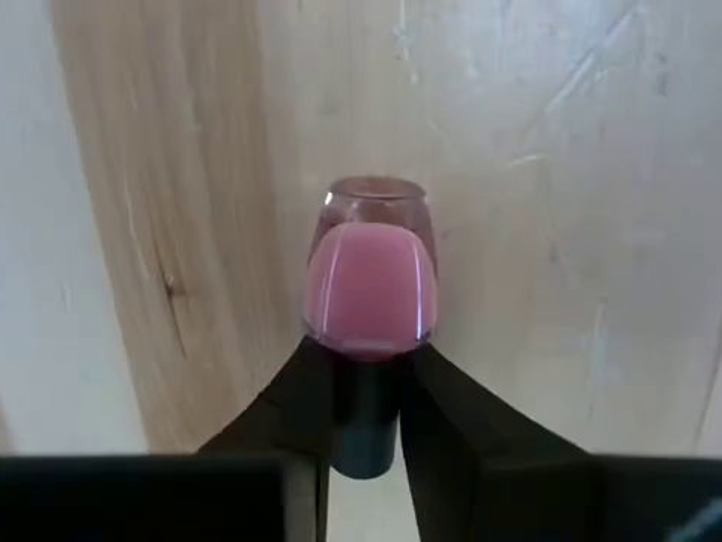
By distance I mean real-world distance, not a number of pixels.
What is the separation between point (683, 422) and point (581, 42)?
0.252 ft

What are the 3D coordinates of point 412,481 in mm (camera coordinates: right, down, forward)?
(9, 37, 87)

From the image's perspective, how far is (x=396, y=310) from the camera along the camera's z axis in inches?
3.43

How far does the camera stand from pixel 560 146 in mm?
81

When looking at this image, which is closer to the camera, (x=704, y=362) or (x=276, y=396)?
(x=276, y=396)

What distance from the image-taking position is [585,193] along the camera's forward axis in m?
0.083

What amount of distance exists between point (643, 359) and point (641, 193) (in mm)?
34

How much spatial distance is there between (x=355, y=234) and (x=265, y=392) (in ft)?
0.099

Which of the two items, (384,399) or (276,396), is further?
(384,399)

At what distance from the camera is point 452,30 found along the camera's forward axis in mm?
76

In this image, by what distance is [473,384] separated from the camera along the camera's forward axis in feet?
0.266

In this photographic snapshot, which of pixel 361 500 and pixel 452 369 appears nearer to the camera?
pixel 452 369

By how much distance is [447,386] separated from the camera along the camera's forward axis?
8.0 centimetres

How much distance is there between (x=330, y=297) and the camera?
8.6 cm

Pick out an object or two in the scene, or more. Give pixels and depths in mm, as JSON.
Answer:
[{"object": "pink nail polish bottle", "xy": [369, 286], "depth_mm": 86}]

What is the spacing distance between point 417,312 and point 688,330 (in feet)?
0.171

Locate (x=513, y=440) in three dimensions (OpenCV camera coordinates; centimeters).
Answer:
(1.9, 2.2, 6.4)

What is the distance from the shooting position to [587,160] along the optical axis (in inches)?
3.20
